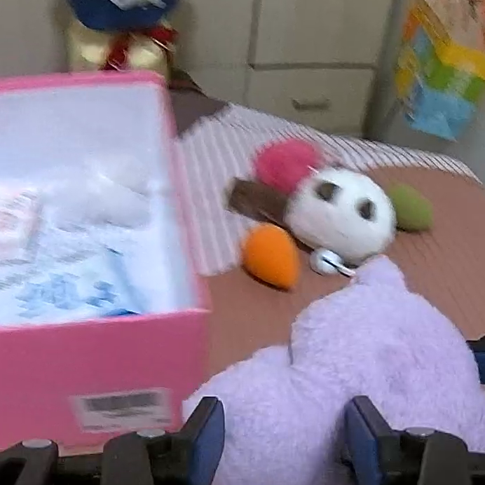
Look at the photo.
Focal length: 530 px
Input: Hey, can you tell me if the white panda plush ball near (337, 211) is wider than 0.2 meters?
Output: No
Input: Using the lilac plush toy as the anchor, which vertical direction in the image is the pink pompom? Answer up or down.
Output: up
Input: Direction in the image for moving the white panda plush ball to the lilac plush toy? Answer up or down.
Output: down
